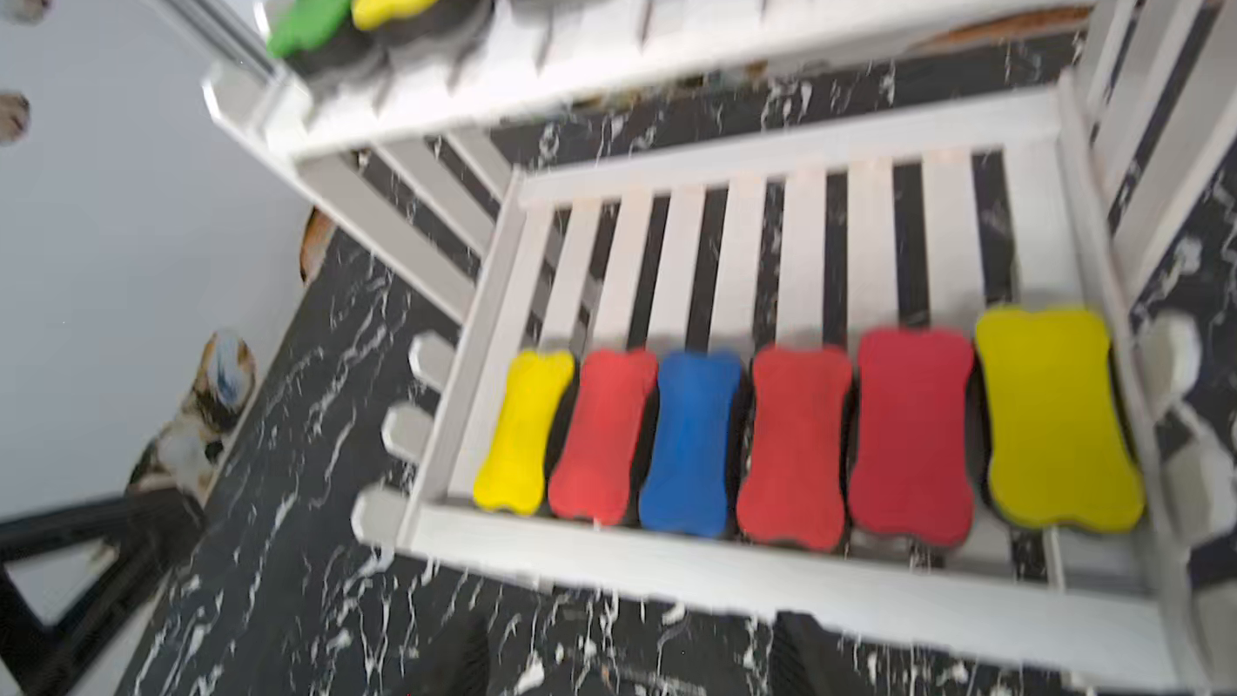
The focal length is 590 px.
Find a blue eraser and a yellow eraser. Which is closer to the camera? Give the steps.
Blue eraser: pixel (682, 500), depth ≈ 22.1 cm
Yellow eraser: pixel (543, 373), depth ≈ 27.3 cm
Compare the depths: 22.1 < 27.3
Answer: blue eraser
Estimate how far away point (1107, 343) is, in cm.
19.4
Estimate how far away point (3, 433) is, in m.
0.494
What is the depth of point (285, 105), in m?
0.217
